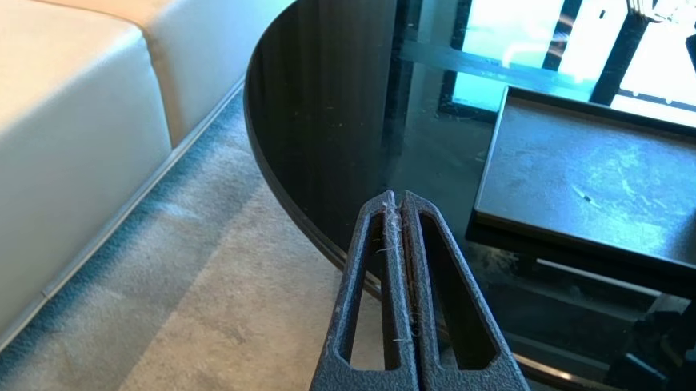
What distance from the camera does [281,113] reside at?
646 millimetres

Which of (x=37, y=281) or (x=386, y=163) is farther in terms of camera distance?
(x=37, y=281)

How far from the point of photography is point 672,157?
608mm

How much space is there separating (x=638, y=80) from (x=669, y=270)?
37.7 centimetres

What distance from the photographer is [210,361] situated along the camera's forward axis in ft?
2.915

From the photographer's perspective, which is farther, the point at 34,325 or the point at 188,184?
the point at 188,184

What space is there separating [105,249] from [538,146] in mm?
878

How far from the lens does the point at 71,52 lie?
2.627 feet

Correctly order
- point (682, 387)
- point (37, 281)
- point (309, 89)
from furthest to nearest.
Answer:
point (37, 281)
point (309, 89)
point (682, 387)

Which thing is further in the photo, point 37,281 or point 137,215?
point 137,215

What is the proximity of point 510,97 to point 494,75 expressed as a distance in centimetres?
7.1

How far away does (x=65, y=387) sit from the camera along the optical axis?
846 mm

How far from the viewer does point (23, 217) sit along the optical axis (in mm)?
725

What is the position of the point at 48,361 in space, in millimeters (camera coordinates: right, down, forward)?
(-520, 287, 884)

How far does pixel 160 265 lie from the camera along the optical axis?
104.5 cm

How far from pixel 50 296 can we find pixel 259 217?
1.447 feet

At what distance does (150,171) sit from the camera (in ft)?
3.337

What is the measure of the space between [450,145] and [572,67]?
0.284 metres

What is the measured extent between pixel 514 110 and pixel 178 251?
0.727 metres

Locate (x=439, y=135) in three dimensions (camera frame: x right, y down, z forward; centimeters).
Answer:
(10.9, -7.0, 63.2)

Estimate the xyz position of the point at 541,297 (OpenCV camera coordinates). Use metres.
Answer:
(0.174, 0.093, 0.463)

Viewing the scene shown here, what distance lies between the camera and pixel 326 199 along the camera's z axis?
1.776 feet

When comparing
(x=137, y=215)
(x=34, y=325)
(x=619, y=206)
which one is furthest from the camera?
(x=137, y=215)
